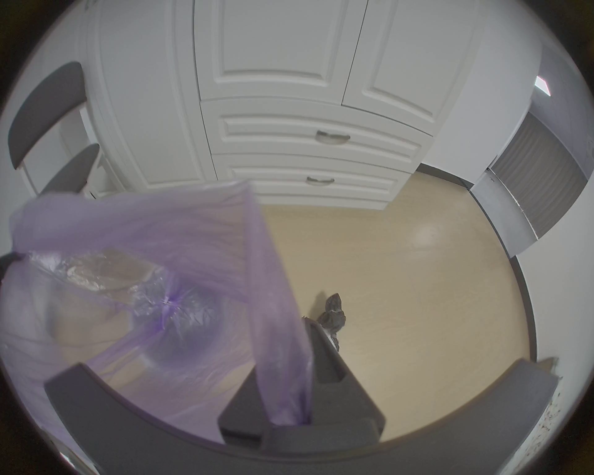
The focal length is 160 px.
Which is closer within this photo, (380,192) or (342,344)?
(342,344)

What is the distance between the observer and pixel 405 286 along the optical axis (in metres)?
0.576

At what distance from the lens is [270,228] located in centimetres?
65.4

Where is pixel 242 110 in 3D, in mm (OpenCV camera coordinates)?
(-153, -357, 363)

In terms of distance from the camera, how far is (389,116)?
15.16 inches

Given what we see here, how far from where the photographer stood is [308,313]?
0.491m

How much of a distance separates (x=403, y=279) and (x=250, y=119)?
0.810 metres

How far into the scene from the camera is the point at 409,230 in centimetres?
75.5

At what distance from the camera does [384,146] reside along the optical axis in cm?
47.5

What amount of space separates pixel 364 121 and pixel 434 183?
1294 millimetres

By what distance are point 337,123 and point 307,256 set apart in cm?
46.3

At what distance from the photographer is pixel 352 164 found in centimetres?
54.4

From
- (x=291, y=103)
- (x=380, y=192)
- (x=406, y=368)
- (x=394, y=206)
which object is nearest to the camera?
(x=291, y=103)

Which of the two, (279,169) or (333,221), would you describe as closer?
(279,169)

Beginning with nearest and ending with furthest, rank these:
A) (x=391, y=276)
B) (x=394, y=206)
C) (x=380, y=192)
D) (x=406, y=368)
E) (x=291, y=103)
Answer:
(x=291, y=103) < (x=406, y=368) < (x=391, y=276) < (x=380, y=192) < (x=394, y=206)

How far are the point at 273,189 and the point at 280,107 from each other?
31.4cm

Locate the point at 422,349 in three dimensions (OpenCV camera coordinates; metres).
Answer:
(0.481, 0.425, 0.436)

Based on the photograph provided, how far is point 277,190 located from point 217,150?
0.894 feet

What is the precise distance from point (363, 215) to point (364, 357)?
613 millimetres

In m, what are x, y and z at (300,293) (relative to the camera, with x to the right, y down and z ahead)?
(0.011, 0.186, 0.525)

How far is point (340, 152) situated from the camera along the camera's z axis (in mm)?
502

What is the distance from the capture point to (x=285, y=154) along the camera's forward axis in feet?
1.646

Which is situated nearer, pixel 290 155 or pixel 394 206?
pixel 290 155
